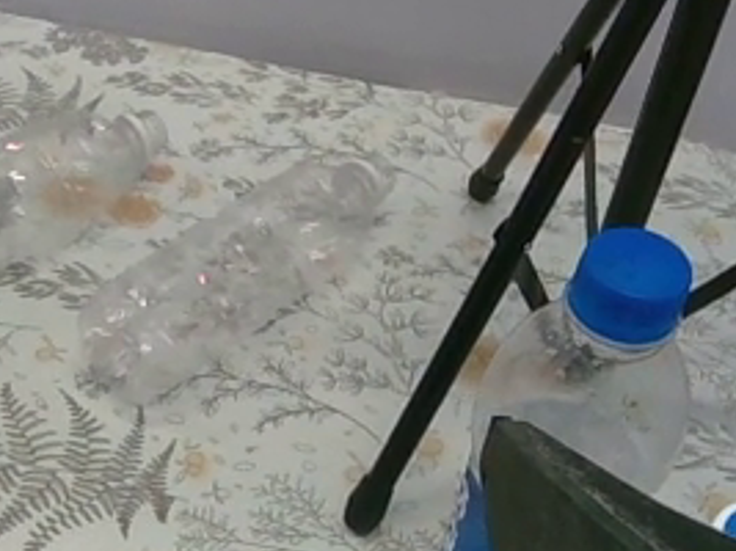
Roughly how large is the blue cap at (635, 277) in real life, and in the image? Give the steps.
Actual size: about 3.2 cm
Opposite edges: (607, 341), (654, 235)
Size in the image = sqrt((654 - 607)^2 + (341 - 235)^2) = 116 px
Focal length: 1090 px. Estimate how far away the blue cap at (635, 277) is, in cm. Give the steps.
Depth = focal length * actual size / size in the image = 1090 * 3.2 / 116 = 30.1 cm
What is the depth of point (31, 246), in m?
0.637
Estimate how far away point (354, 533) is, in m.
0.504
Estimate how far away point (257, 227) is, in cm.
65.1
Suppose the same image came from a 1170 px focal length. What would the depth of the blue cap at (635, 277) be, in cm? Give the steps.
Depth = focal length * actual size / size in the image = 1170 * 3.2 / 116 = 32.3 cm
